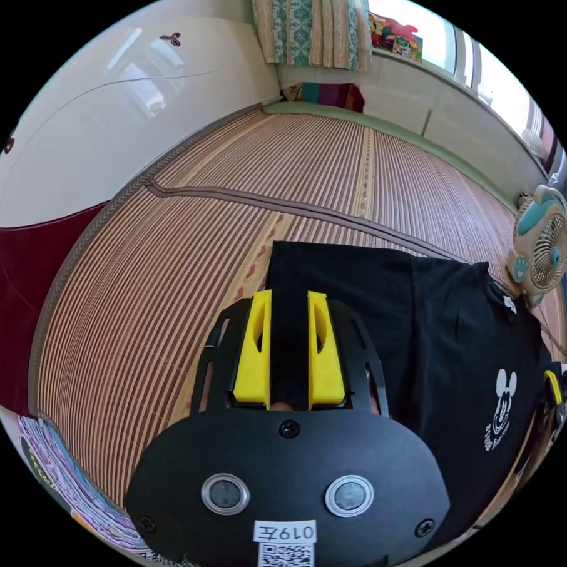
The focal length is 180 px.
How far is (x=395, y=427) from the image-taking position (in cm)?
4.0

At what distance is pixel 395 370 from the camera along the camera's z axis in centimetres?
15.2

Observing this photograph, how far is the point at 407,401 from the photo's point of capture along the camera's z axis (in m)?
0.134

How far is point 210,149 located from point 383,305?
22.63 inches

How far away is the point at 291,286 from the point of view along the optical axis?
0.203 meters

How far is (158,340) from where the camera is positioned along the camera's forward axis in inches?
7.20

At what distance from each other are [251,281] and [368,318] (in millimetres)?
146

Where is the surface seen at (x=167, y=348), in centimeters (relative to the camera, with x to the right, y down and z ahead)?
(-14.3, 7.8, 17.8)

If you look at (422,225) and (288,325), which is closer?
(288,325)

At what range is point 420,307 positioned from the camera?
0.592 ft

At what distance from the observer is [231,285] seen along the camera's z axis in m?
0.216

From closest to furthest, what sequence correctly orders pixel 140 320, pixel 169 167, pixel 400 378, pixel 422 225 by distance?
pixel 400 378
pixel 140 320
pixel 422 225
pixel 169 167

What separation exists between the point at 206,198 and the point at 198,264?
0.151 m

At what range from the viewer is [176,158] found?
0.361 m

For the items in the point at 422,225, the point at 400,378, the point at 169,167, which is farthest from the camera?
the point at 169,167

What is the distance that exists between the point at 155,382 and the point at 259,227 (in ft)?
0.837

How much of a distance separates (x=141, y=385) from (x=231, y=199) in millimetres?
320

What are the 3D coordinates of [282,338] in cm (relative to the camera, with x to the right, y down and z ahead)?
(-0.1, 5.7, 17.6)

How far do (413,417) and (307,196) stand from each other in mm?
351

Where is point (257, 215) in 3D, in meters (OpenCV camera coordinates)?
(-0.041, -0.109, 0.269)

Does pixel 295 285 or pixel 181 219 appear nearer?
pixel 295 285

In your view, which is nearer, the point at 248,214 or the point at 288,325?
the point at 288,325

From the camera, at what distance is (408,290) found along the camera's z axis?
19.3 cm
